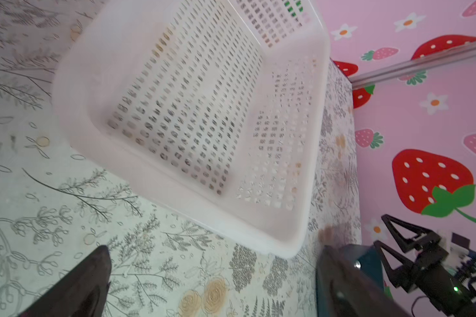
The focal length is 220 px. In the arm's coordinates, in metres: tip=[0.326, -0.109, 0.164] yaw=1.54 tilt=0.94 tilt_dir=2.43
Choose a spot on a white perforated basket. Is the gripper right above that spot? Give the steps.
White perforated basket: pixel (72, 104)
Where the gripper would land: (106, 218)
Offset right in the image ≈ -0.051 m
Offset up in the image ≈ 0.067 m
Image right, in the arm's axes = (cos(yaw), sin(yaw)) = (cos(1.54), sin(1.54)) = (0.031, 1.000)
Image up, in the arm's axes = (-sin(yaw), cos(yaw)) = (-1.000, 0.031)
Move = offset right * image right + offset up * image up = -0.051 * (0.031, 1.000) + 0.067 * (-1.000, 0.031) = (-0.069, -0.049) m
Goal = tip + move = (0.326, -0.109) + (-0.069, -0.049) = (0.257, -0.158) m
Length of the move = sqrt((-0.069)^2 + (-0.049)^2) = 0.085 m
Lined up (within 0.02 m)? 0.085 >= 0.02, so no
